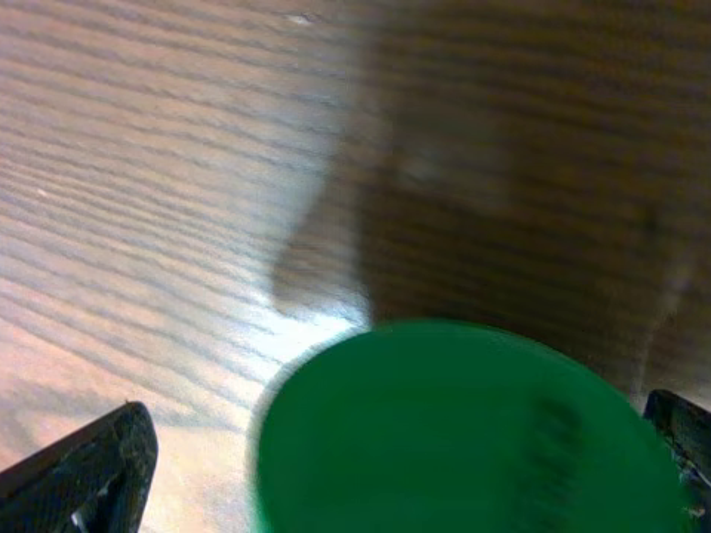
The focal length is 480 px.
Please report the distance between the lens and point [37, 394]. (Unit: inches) Approx. 6.7 inches.
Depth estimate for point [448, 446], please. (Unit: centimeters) Approx. 7.4 centimeters.
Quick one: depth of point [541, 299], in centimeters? Approx. 9.6 centimeters.
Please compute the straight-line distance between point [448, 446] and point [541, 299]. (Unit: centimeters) Approx. 3.9 centimeters.
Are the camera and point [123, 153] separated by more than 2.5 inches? Yes.
